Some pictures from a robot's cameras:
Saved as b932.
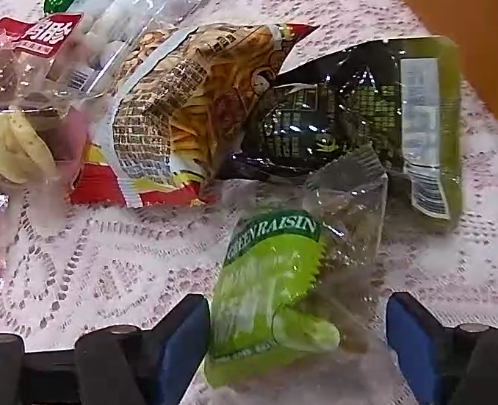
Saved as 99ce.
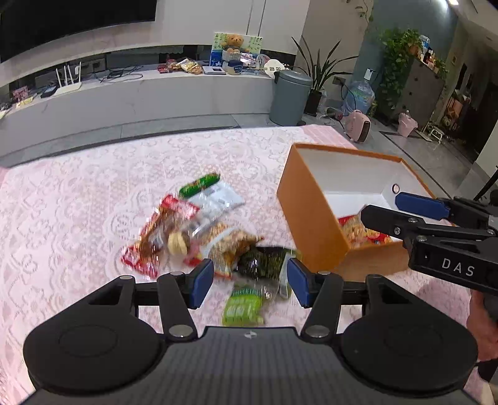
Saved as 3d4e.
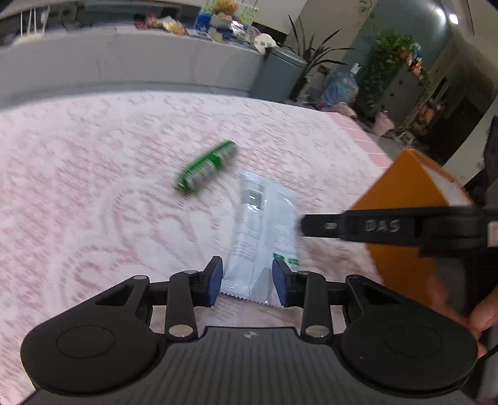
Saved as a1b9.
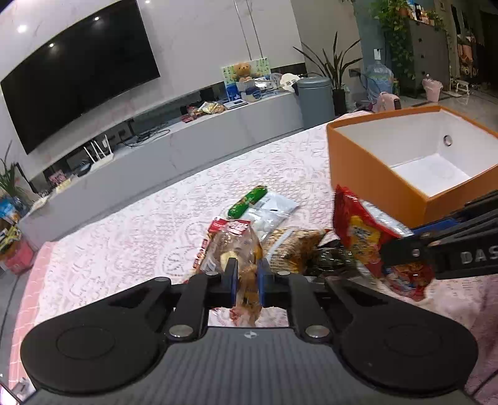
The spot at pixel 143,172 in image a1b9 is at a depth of 1472 mm.
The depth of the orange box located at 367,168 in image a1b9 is 237 mm.
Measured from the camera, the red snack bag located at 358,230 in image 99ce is 325 mm away.
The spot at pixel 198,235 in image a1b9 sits 392 mm from the camera.
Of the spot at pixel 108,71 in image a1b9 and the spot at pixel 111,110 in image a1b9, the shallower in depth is the spot at pixel 108,71 in image a1b9.
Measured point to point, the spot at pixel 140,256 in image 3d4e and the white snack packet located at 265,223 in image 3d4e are 114 mm apart.
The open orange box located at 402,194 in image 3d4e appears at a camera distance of 213 mm.
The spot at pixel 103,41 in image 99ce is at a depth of 1020 mm.
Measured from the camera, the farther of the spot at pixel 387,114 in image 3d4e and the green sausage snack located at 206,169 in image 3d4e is the spot at pixel 387,114 in image 3d4e.
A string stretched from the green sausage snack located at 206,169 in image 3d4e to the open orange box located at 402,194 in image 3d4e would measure 207 mm.
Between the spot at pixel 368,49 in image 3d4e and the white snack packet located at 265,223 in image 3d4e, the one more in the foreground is the white snack packet located at 265,223 in image 3d4e.
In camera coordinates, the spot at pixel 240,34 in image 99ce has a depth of 1373 mm.
